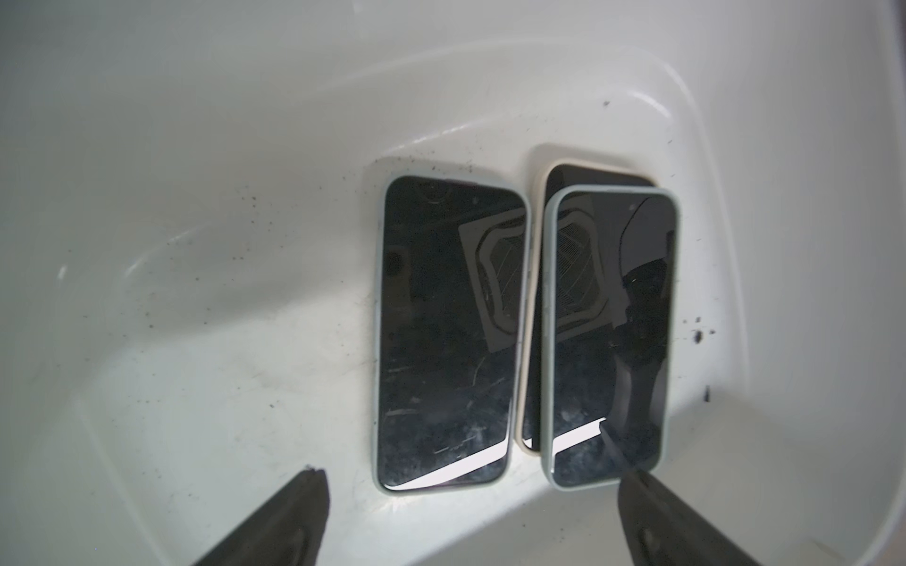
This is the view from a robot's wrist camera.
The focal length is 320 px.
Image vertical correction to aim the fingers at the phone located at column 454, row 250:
up
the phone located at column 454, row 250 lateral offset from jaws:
3 mm to the left
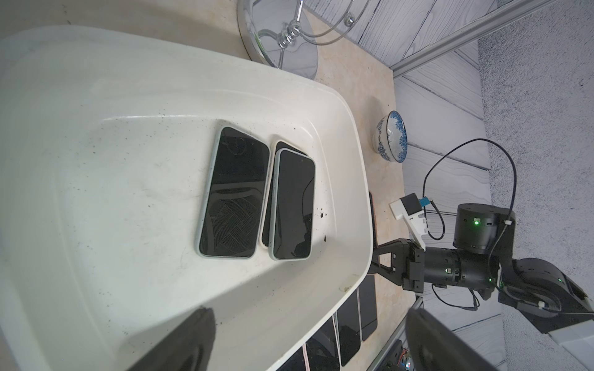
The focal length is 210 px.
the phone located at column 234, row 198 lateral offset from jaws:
83 mm to the left
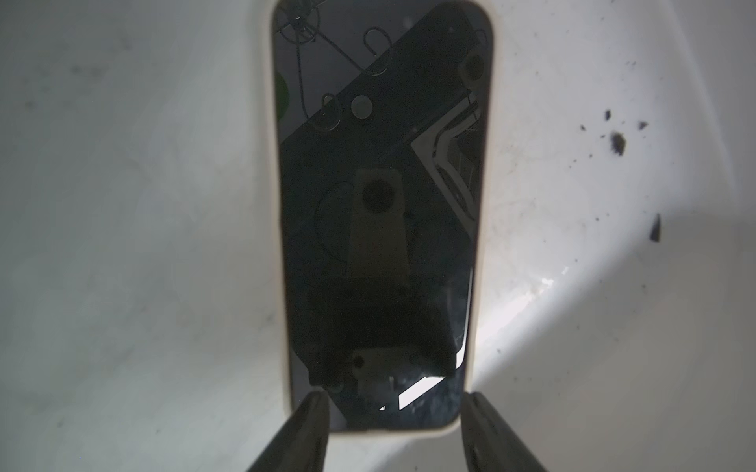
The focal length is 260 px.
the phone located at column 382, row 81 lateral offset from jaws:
1 mm to the left
